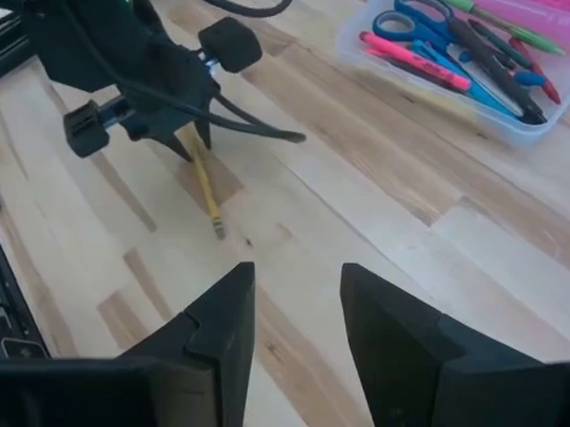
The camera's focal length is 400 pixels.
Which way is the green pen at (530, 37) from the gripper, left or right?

Right.

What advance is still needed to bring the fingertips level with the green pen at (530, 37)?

Approx. 31.8 cm.

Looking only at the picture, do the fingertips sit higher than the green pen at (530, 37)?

No.

